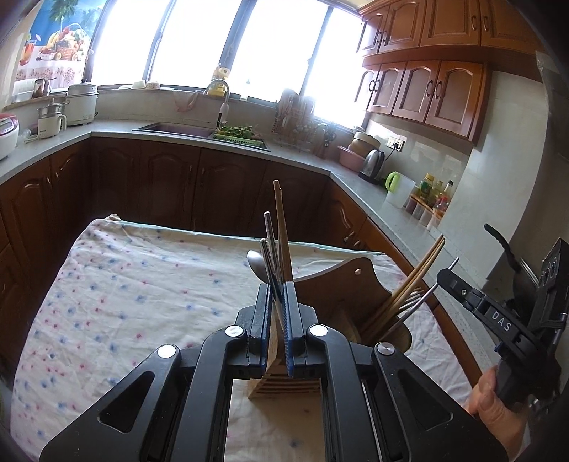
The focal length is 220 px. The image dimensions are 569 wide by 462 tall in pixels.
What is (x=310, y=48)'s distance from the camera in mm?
1325

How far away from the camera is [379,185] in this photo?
1.33 metres

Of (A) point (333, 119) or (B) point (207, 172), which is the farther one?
(A) point (333, 119)

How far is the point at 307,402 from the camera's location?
215 mm

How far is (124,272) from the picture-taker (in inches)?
11.71

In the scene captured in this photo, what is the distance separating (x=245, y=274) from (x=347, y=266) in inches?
9.21

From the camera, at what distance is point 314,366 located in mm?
62

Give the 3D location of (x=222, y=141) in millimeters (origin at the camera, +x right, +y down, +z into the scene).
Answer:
(-276, -488, 1081)

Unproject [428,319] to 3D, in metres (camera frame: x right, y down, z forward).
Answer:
(0.364, 0.203, 0.393)

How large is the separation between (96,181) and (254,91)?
4.329ft

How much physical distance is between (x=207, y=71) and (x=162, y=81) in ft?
1.28

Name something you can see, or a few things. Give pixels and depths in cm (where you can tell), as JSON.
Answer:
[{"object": "thin metal utensil handle", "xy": [271, 242]}, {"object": "flowered tablecloth", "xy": [135, 284], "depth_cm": 28.8}, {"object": "wooden utensil holder", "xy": [359, 284], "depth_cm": 19.7}, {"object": "metal spoon", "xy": [257, 265], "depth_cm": 16.1}]

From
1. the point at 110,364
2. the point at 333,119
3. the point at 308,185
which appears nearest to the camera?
the point at 110,364

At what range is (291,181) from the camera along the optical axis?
3.860ft

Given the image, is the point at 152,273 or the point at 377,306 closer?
the point at 377,306

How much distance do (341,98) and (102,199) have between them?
198.5 centimetres

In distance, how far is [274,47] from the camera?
129.7 centimetres

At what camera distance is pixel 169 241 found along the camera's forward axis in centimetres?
39.6
